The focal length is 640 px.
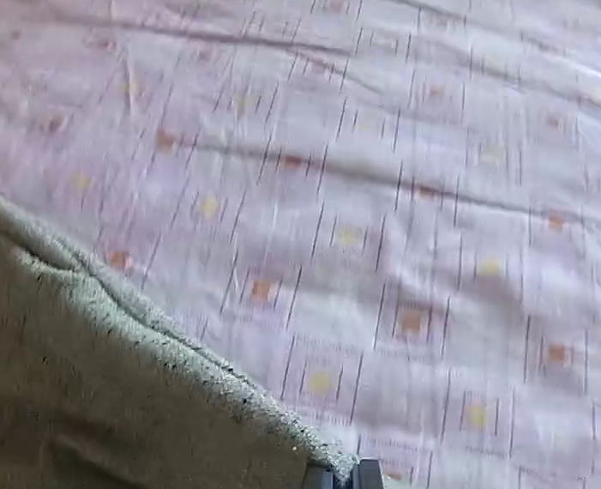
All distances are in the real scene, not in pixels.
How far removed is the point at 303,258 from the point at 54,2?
31.6 cm

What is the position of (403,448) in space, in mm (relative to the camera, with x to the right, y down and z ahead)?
(48, 95, 286)

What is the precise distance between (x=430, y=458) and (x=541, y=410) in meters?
0.07

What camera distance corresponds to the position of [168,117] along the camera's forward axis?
1.293ft

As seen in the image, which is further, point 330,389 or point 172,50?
point 172,50

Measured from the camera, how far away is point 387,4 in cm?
46.6

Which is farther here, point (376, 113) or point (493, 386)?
point (376, 113)

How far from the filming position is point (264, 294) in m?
0.33

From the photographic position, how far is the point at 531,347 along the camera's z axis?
0.32 m

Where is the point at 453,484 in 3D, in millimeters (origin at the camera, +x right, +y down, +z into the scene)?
(71, 111, 277)

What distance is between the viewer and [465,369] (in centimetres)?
30.9

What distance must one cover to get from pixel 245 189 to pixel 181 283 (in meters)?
0.07

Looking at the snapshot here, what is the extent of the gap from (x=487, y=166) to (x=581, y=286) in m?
0.10

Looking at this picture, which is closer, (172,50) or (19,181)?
(19,181)

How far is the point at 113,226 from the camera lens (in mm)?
349

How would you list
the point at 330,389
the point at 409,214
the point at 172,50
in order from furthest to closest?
the point at 172,50, the point at 409,214, the point at 330,389

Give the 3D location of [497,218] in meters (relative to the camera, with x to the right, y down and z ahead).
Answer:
(0.114, -0.017, 0.361)

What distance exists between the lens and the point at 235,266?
1.105 ft

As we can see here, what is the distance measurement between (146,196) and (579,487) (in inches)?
11.09

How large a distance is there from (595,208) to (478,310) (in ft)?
0.38

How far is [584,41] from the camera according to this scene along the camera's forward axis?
460 millimetres

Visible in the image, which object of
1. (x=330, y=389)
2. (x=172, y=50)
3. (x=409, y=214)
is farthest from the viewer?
(x=172, y=50)

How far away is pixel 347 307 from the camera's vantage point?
0.33 metres
